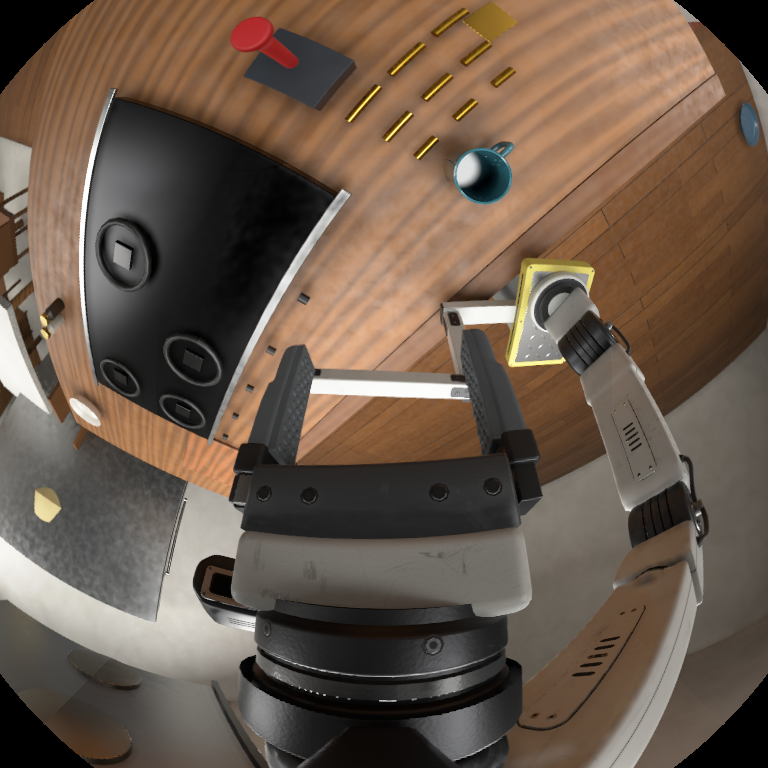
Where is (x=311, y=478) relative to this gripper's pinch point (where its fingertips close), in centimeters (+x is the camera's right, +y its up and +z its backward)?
(-1.9, -3.9, 6.0)

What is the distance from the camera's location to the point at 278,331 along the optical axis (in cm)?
66.5

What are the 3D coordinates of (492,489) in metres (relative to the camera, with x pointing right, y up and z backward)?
(0.025, -0.025, -0.061)

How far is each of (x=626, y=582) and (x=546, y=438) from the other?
316.1 centimetres

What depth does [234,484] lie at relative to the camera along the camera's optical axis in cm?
7.9

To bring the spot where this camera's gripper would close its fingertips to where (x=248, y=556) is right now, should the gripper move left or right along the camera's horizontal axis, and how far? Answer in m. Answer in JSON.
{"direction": "left", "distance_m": 0.032}

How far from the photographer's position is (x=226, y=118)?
300 mm

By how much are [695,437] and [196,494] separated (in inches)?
256.94

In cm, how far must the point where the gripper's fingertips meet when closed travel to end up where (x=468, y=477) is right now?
7.7

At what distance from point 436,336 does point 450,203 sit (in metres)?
0.311

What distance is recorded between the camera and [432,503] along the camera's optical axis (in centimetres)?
6.2

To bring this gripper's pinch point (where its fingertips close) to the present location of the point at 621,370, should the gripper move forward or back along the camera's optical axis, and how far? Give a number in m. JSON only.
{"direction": "forward", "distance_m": 0.174}

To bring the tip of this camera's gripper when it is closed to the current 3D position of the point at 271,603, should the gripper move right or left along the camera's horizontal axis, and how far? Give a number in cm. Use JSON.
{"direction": "left", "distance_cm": 2.5}

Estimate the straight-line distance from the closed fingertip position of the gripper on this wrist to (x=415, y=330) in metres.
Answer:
0.551

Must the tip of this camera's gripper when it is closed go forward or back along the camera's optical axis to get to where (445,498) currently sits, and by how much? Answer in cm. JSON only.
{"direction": "back", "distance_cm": 6.7}

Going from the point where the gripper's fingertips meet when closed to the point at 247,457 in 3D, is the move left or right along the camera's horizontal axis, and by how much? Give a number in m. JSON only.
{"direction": "left", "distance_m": 0.044}

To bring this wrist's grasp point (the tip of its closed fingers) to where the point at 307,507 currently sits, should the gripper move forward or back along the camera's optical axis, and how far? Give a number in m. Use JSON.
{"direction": "back", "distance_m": 0.065}

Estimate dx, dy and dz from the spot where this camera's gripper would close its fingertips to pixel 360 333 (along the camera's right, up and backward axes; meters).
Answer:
(-0.055, 0.103, -0.543)

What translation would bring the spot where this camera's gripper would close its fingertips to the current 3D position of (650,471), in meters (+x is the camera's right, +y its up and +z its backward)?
(0.282, -0.108, -0.075)

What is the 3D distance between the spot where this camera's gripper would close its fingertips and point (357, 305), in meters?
0.514
